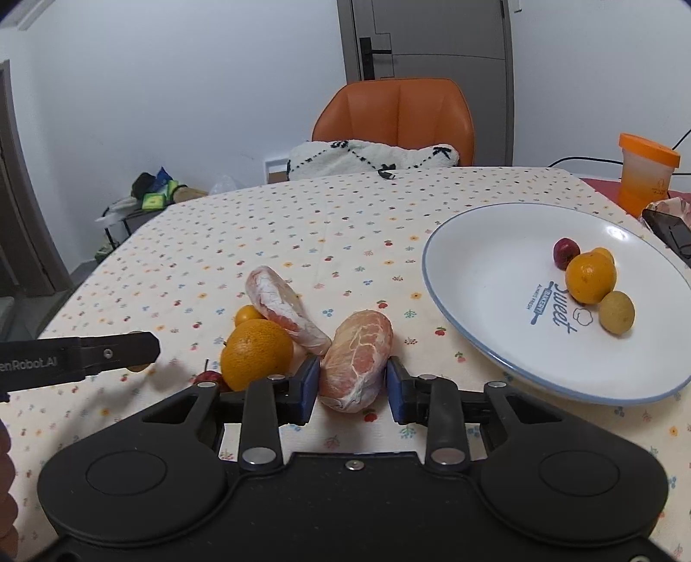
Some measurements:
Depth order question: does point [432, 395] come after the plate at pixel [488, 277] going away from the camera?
nope
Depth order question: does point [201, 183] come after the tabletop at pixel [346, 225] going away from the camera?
yep
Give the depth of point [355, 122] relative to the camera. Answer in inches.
The camera is 34 in from point [355, 122].
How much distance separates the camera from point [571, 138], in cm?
About 97 cm from the camera.
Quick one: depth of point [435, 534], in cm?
4 cm or so.
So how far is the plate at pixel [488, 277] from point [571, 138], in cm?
My estimate is 122 cm.
